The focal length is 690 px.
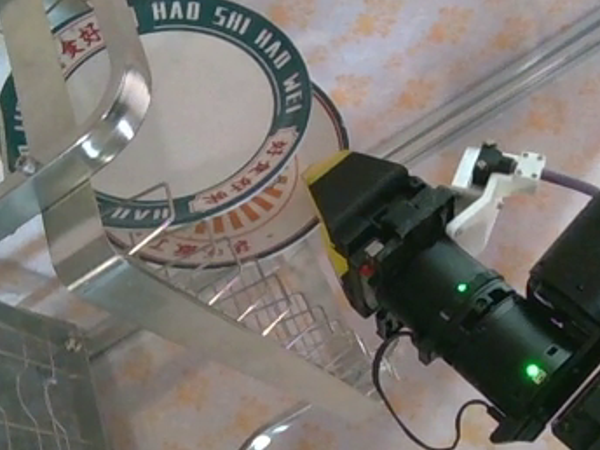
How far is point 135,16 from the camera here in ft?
1.515

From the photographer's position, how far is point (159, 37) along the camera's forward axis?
0.455m

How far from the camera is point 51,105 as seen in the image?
36.3cm

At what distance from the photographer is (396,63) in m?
0.748

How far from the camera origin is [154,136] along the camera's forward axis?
1.351 feet

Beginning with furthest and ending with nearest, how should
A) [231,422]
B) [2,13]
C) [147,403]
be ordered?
[147,403]
[231,422]
[2,13]

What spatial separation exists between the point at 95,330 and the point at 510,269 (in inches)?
21.71

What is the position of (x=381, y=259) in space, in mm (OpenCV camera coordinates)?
(44, 19, 369)

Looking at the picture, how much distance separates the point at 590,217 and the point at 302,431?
54.6 centimetres

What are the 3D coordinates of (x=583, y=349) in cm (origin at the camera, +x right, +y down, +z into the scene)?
(14.4, 6.3, 33.3)

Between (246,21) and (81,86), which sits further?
(246,21)

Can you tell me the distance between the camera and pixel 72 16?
0.449 meters

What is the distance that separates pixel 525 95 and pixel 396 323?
51.3 centimetres

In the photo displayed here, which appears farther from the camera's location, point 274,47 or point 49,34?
point 274,47

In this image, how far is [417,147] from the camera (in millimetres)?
845

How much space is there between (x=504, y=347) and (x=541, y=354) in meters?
0.019

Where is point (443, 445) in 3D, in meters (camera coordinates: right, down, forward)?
(0.161, 0.246, 0.737)

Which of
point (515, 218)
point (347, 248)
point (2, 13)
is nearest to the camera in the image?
point (347, 248)

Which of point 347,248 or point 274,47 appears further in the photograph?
point 274,47

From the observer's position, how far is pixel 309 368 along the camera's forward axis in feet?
1.518

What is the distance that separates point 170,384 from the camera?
90.8 cm

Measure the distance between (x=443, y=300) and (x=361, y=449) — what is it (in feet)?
1.520

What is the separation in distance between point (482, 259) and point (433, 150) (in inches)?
6.04
